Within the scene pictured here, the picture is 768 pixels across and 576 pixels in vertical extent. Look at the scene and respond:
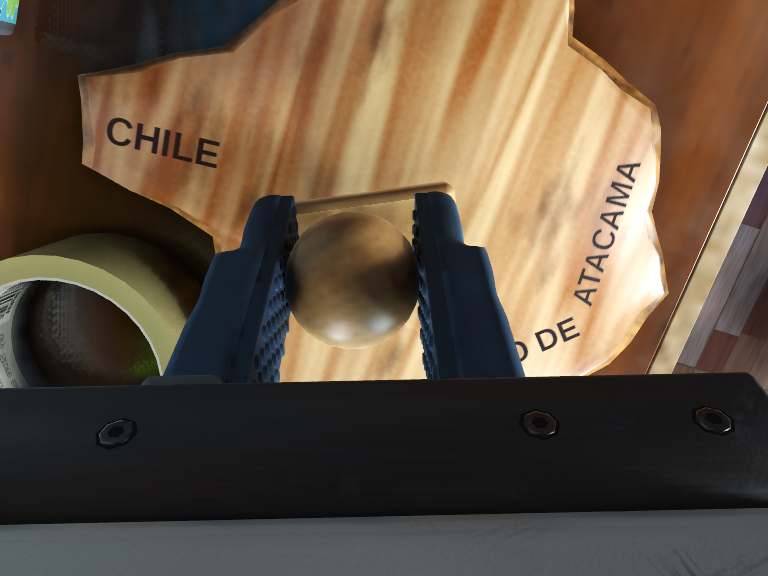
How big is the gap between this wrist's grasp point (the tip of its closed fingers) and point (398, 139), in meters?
0.058

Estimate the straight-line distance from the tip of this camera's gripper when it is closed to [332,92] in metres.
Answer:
0.065

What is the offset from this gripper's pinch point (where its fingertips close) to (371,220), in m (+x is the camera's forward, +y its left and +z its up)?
(-0.030, -0.005, -0.002)

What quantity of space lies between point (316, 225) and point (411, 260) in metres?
0.023

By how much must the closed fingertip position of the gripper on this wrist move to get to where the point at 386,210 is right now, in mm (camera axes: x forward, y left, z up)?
(17, -8, 7)

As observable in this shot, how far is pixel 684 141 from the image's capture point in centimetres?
24.8

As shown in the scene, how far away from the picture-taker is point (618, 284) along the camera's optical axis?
0.727 ft

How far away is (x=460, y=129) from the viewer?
0.207 metres

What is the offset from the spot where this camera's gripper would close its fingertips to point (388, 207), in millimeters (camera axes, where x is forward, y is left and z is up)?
(17, -9, 7)

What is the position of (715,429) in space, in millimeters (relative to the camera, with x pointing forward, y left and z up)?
(70, -39, -17)

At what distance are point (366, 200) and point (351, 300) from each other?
0.206 feet

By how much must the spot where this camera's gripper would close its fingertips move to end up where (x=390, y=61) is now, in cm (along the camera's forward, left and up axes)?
(3.9, -1.0, 5.9)

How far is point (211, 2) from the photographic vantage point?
0.233 meters

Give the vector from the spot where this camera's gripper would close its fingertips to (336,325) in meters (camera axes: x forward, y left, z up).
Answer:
(-0.033, 0.003, -0.025)

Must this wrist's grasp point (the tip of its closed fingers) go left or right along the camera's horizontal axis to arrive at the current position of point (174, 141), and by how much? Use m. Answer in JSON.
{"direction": "left", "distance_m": 0.065}

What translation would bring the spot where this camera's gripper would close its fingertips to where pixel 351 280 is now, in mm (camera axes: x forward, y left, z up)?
(-38, -1, -15)

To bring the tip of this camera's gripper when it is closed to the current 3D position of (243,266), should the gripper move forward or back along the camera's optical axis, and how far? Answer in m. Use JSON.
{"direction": "back", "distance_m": 0.037}

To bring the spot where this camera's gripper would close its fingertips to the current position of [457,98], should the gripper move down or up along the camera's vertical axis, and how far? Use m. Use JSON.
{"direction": "up", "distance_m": 0.048}

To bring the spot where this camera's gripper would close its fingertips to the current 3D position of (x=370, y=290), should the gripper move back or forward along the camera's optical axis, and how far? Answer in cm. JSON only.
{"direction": "back", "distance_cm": 3.7}

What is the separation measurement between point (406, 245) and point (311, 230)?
21 millimetres
